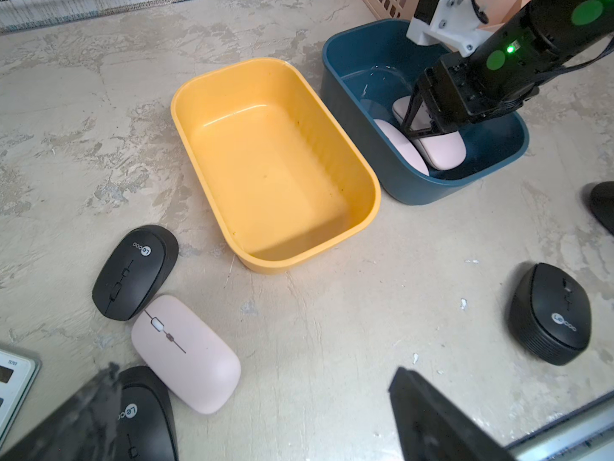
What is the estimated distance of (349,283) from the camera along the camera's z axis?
0.316 meters

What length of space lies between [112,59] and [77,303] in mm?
355

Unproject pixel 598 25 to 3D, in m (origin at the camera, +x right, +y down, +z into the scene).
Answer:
(0.194, -0.130, 0.224)

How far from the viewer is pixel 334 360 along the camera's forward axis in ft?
0.929

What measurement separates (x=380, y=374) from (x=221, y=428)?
0.498 ft

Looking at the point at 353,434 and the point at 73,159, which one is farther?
the point at 73,159

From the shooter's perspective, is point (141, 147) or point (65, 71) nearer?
point (141, 147)

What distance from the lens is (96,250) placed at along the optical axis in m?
0.282

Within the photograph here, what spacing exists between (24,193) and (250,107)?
300 millimetres

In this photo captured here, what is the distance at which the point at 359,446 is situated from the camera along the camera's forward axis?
260mm

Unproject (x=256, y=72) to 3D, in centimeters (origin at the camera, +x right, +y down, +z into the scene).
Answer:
(-6.6, -18.8, 35.2)

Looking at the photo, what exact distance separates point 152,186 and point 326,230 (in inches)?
8.46

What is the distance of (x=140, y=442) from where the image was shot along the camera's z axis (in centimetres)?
20.9

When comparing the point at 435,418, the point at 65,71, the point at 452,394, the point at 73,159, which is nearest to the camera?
the point at 435,418

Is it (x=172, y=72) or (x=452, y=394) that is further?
(x=172, y=72)

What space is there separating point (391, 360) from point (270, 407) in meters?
0.122

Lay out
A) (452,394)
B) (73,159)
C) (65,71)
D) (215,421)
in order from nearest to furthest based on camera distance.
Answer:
(215,421) → (452,394) → (73,159) → (65,71)

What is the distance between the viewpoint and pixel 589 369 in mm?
325

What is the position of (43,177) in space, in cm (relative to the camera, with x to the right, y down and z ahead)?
(-32.3, -6.0, 30.3)

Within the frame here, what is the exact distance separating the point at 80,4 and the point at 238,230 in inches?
19.20

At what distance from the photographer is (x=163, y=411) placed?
0.224 m

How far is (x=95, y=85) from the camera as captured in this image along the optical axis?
37.2 cm

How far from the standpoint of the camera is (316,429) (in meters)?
0.259
